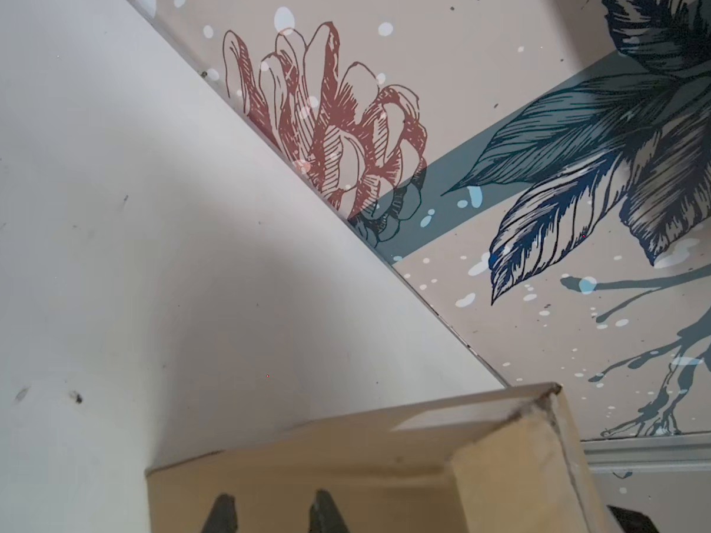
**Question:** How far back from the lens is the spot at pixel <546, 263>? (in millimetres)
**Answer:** 528 millimetres

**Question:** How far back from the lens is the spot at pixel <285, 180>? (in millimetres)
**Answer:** 371 millimetres

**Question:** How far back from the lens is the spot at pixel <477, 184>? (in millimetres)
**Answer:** 451 millimetres

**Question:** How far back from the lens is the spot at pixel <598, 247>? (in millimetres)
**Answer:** 506 millimetres

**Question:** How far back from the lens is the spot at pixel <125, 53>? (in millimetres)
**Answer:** 264 millimetres

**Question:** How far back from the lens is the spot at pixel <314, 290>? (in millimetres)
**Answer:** 352 millimetres

